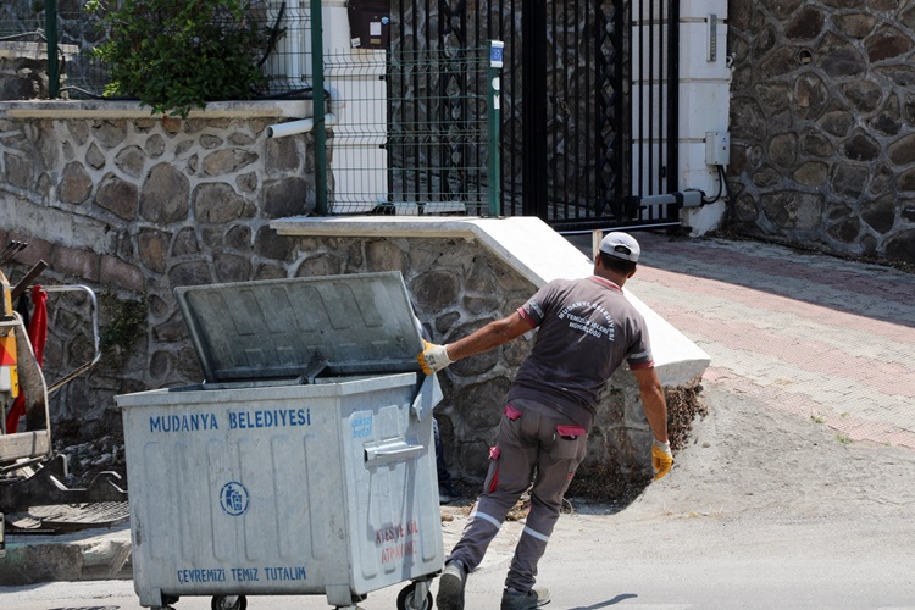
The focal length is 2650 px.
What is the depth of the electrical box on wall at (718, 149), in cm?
2492.2
